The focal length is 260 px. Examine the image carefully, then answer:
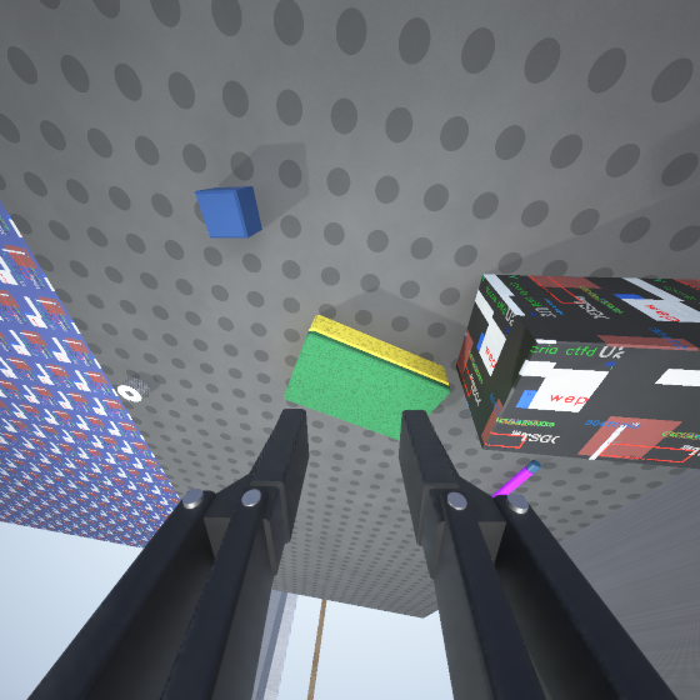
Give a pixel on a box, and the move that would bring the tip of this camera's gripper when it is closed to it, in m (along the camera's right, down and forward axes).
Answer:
(585, 368), offset (0.095, -0.029, -0.004)

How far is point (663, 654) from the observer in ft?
1.542

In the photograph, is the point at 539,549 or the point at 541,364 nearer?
the point at 539,549

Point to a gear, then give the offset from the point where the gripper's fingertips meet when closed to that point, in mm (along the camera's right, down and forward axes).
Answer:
[134,389], offset (-210, 2, 140)

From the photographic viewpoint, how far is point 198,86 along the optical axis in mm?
125

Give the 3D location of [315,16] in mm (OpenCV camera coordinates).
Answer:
(-14, -138, 108)

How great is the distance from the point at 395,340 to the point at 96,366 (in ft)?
5.983

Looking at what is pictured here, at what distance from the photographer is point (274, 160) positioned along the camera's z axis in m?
0.139

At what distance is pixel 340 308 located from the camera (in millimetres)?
186

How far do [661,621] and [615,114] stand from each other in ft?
2.759

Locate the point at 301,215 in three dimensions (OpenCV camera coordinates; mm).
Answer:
(-28, -79, 153)

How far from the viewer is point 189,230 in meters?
0.166

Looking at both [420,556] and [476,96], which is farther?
[420,556]

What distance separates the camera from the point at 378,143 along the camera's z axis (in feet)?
0.424

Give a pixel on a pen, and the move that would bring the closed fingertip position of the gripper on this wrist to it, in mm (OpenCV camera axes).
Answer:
(519, 478), offset (175, 98, 161)

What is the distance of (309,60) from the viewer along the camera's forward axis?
0.115 metres

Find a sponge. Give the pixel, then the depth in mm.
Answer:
(363, 379), 186 mm

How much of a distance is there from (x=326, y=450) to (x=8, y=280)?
1705mm

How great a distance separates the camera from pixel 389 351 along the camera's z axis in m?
0.189

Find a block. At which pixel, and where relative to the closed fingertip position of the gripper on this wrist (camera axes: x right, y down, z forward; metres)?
[229,211], offset (-0.064, -0.108, 0.024)

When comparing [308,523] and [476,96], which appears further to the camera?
[308,523]

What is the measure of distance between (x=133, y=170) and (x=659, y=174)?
274mm
